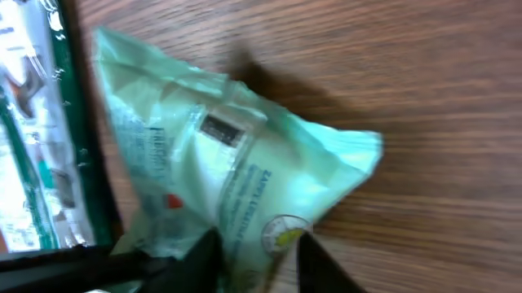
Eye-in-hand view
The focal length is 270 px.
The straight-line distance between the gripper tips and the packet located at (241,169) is 4 centimeters.
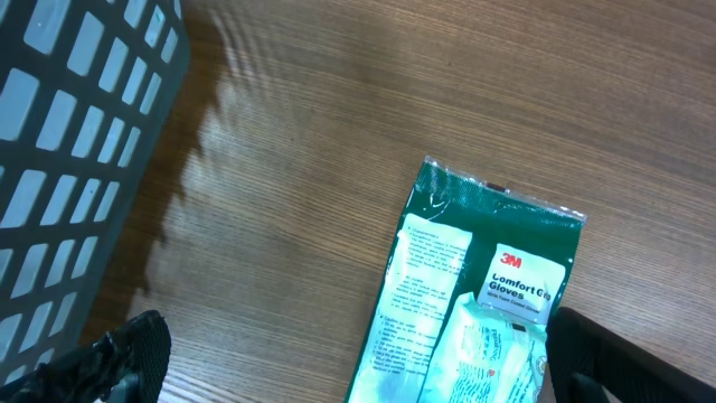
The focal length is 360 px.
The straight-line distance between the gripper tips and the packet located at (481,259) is 20 centimeters.
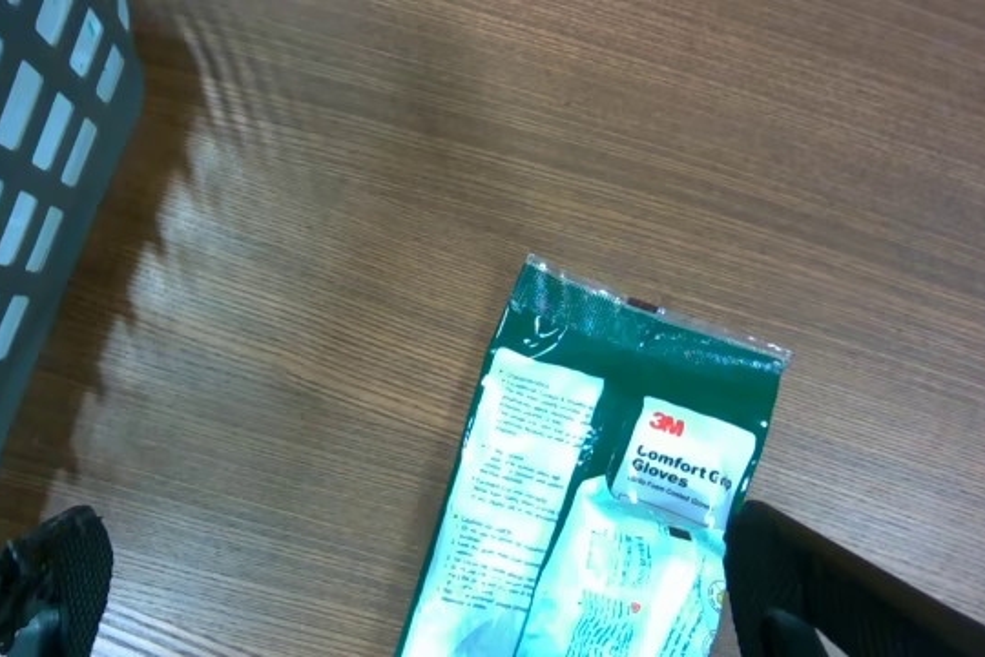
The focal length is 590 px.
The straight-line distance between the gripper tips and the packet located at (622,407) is 20 centimeters.
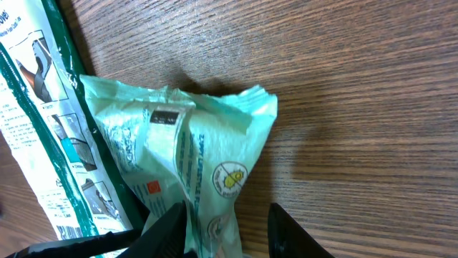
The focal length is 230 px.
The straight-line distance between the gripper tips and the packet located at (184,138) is 4 centimeters.
